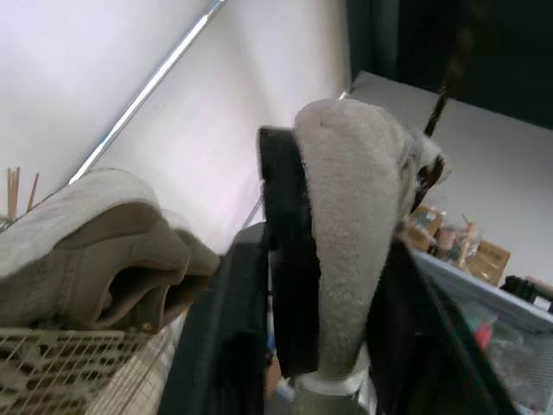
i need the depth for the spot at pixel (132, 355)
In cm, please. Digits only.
34.1
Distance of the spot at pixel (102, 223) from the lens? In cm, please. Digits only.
25.9
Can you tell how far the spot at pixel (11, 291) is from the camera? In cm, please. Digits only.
22.2
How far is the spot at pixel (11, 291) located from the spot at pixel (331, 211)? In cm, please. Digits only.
25.0
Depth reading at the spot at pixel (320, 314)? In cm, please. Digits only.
6.8
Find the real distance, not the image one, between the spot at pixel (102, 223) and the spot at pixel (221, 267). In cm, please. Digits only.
22.7
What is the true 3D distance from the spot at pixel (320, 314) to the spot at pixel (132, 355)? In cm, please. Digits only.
34.0
